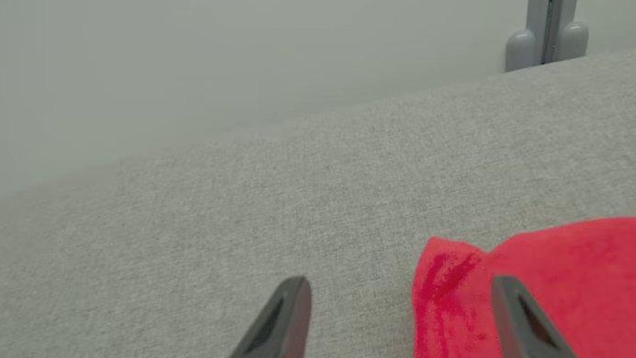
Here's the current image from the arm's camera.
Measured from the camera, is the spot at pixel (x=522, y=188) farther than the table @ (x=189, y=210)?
No
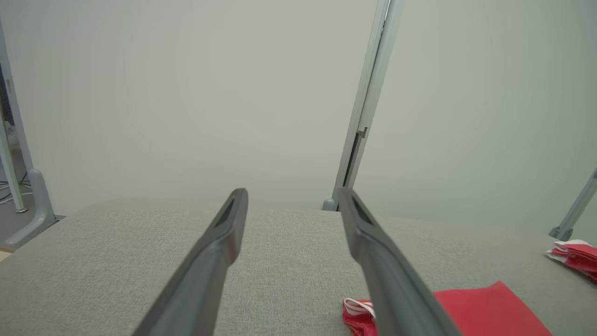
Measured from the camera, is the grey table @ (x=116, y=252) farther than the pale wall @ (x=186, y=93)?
No
